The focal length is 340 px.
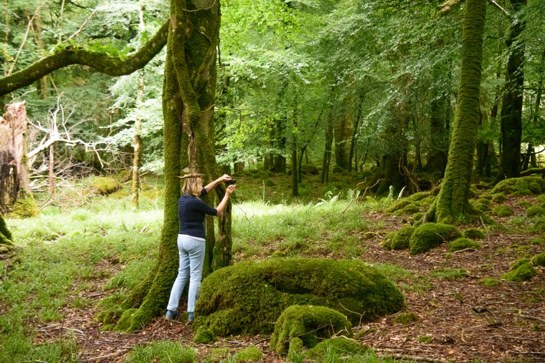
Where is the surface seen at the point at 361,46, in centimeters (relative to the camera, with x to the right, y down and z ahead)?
(376, -570, 1430)

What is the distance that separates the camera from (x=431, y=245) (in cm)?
749

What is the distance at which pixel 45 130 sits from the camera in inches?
596

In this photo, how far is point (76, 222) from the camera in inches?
447

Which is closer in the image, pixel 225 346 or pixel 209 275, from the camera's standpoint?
pixel 225 346

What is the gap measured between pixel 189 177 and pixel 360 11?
11236 mm

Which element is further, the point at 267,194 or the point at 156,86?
the point at 267,194

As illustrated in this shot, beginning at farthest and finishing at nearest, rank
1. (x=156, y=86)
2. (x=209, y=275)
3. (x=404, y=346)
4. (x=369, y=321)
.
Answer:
(x=156, y=86) → (x=209, y=275) → (x=369, y=321) → (x=404, y=346)

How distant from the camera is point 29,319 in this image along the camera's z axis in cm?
540

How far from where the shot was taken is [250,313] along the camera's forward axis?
472cm

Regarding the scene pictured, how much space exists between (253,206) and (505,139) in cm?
1016

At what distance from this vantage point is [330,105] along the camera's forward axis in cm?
1795

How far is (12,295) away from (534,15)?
12.8 metres

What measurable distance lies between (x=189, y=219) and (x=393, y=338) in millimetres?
3218

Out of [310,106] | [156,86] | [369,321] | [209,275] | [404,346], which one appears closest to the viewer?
[404,346]

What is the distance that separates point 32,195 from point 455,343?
1429 centimetres

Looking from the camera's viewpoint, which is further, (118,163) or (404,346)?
(118,163)

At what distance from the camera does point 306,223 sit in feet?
32.8

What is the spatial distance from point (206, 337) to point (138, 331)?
1282mm

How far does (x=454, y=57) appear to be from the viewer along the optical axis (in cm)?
1132

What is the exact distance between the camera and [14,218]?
11836 mm

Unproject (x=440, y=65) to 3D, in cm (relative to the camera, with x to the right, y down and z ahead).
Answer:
(595, -410, 1201)

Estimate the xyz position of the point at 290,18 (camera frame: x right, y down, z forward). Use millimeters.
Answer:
(696, -6347, 13227)
